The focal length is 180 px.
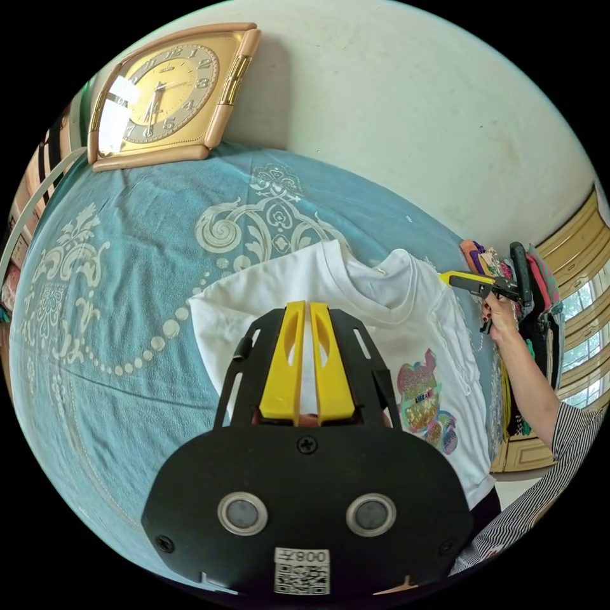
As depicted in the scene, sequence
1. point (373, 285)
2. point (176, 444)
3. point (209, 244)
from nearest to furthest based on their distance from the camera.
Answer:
point (176, 444) < point (209, 244) < point (373, 285)

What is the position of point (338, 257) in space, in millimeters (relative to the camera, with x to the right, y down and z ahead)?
(52, -92, 305)

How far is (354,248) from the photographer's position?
15.40 inches

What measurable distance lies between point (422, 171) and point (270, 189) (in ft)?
2.292

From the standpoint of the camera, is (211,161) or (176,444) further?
(211,161)

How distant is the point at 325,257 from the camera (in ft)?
0.995

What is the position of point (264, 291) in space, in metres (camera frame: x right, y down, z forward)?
(-0.067, -0.027, 0.266)

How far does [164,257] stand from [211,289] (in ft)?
0.399

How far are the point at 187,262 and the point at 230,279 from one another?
3.48 inches

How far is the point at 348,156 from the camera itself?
0.518 m

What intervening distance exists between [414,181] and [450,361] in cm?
76.0

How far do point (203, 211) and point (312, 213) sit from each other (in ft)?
0.797

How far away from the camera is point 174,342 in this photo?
0.657ft

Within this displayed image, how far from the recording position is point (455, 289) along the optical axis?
540mm

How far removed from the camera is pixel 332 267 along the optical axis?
304 mm

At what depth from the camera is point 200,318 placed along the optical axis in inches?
8.00

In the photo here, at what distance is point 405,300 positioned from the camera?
1.247 ft

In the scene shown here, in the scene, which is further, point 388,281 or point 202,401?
point 388,281

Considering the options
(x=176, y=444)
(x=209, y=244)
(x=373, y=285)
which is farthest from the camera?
(x=373, y=285)

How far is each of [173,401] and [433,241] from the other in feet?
3.028

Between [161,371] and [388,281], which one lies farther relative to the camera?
[388,281]

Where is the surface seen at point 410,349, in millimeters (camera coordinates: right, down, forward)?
(221, 86, 344)

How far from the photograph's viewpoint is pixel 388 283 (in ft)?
1.206
